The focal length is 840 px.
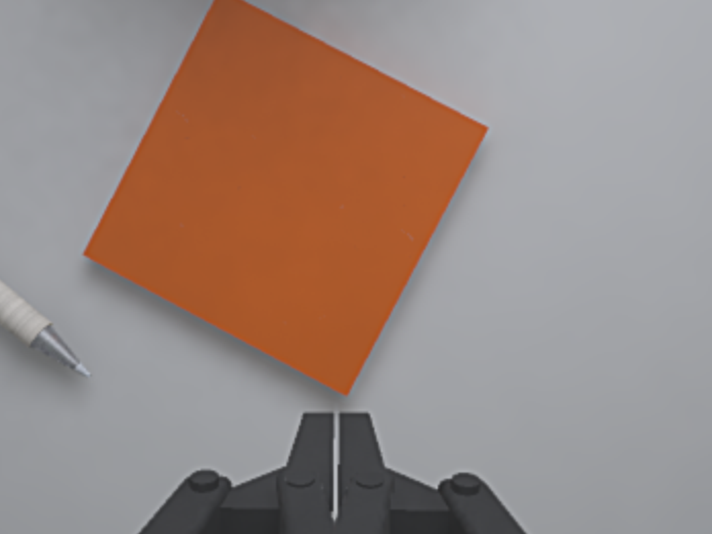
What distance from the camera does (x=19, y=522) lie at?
31.0 cm

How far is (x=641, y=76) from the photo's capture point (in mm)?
286

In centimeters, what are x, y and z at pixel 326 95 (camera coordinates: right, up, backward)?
(-1.0, 5.9, -28.2)

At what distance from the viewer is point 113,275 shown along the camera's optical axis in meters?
0.299

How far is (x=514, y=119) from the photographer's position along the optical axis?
0.289 metres

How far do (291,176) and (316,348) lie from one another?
59 mm

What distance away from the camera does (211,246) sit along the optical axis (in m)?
0.289

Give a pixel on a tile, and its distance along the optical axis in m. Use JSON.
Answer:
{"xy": [285, 191], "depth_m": 0.287}

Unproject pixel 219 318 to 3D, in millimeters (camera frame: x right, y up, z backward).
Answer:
(-47, -17, -292)

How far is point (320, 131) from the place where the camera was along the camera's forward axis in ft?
0.932

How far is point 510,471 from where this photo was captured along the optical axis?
30.2 centimetres

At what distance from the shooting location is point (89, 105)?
29.2cm

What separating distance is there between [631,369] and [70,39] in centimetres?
22.7
